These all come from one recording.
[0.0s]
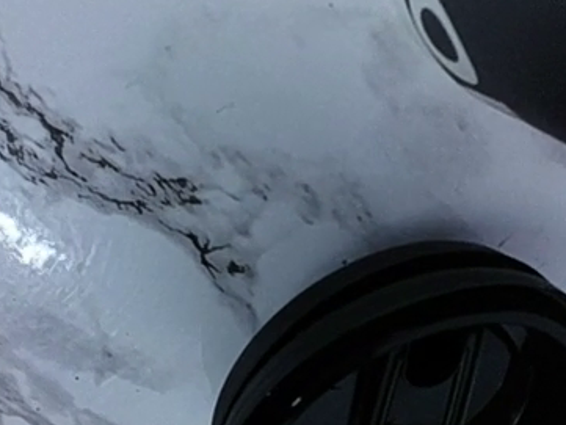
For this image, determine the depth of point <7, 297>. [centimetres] 11.0 cm
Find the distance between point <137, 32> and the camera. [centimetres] 9.7 cm
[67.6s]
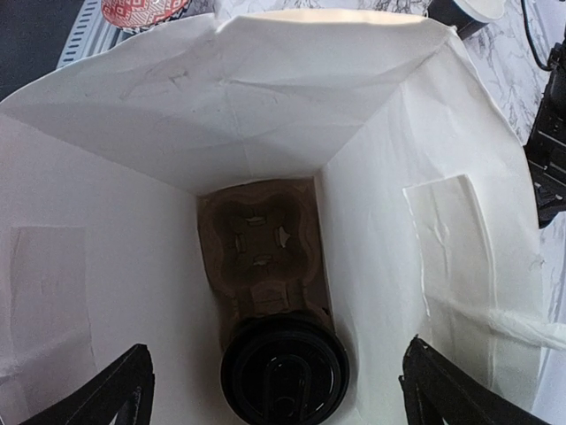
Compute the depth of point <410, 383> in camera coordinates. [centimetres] 8.6 cm
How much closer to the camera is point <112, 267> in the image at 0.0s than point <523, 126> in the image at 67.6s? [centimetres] 25.0 cm
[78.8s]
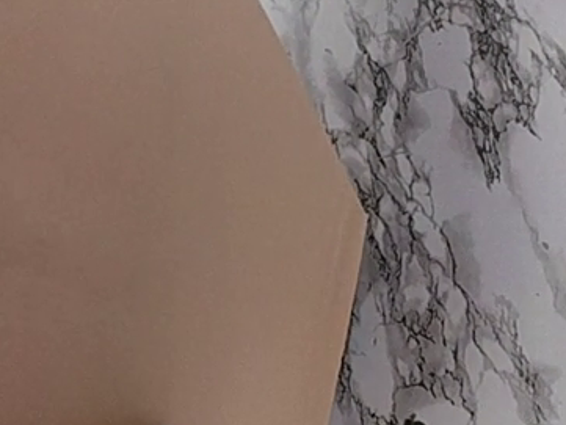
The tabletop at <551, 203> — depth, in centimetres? 34.3 cm
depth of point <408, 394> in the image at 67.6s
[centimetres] 8.7 cm
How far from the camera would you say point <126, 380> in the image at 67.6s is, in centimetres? 7.4 cm
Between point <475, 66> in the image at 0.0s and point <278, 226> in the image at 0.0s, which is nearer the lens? Point <475, 66> in the image at 0.0s
